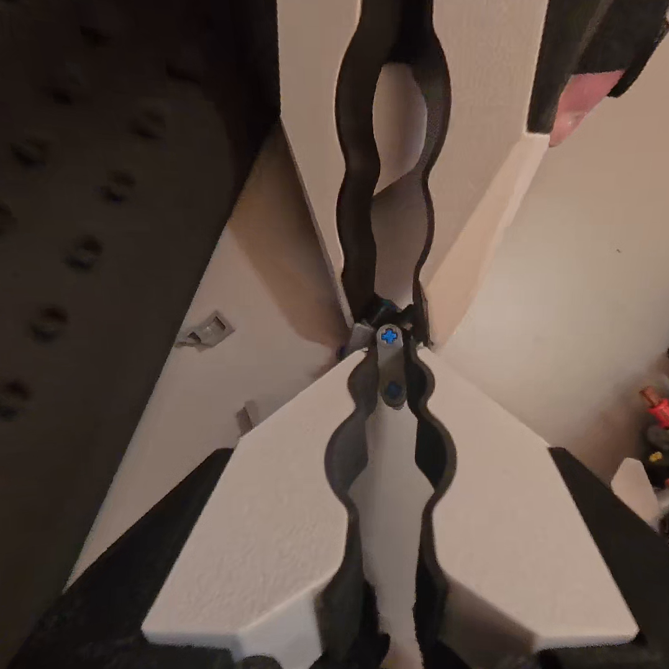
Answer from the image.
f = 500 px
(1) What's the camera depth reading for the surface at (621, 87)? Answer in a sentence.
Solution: I'd estimate 14.2 centimeters.
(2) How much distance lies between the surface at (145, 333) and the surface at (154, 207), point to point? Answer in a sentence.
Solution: The distance is about 3.6 centimeters.
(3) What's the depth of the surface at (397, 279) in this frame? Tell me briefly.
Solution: Approximately 17.9 centimeters.
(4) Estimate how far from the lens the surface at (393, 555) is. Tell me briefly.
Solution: Estimated at 15.2 centimeters.
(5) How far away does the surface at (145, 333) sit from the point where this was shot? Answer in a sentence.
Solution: It's about 15.3 centimeters away.
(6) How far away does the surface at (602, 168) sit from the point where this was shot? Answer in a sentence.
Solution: I'd estimate 20.0 centimeters.
